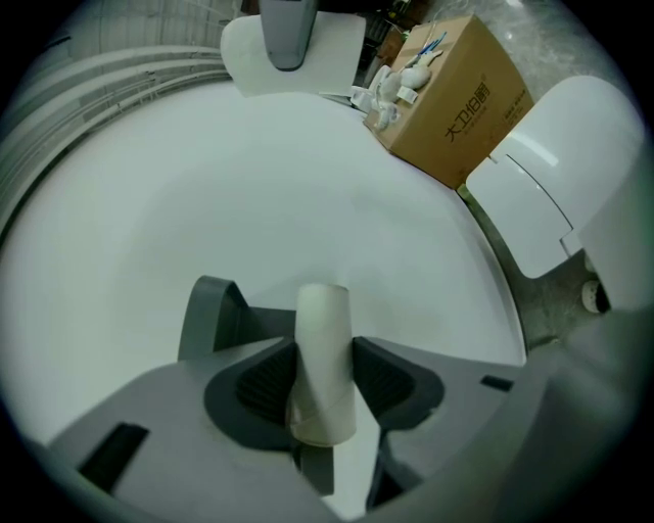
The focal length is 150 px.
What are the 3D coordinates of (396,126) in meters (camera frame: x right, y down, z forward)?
(0.333, -0.658, 0.568)

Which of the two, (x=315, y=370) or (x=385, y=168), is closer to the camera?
(x=315, y=370)

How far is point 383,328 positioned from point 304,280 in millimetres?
133

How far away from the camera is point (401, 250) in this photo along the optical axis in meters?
0.297

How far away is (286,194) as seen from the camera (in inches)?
10.75

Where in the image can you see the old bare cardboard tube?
(322,328)

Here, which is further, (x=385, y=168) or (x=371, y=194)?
(x=385, y=168)

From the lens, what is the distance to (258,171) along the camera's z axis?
284 millimetres

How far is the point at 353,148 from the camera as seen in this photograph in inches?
19.74

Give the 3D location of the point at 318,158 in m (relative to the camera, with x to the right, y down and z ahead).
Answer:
(-0.027, -0.284, 0.379)

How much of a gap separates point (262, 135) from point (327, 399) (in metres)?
0.592

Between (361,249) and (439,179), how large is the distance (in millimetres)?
873

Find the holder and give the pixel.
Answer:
(208, 318)

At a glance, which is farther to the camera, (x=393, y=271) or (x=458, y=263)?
(x=458, y=263)

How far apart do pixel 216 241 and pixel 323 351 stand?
0.665ft

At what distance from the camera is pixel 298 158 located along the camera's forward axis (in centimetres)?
35.2

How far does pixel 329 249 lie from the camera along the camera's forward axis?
0.242 m

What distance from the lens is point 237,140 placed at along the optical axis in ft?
1.072

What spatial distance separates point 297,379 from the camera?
8.9 cm
